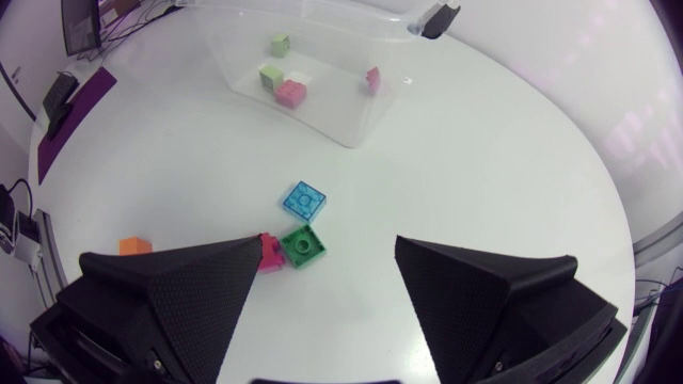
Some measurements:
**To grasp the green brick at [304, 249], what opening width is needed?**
Approximately 32 millimeters

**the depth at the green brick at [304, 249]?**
Approximately 218 millimeters

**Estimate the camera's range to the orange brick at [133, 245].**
Approximately 191 millimeters

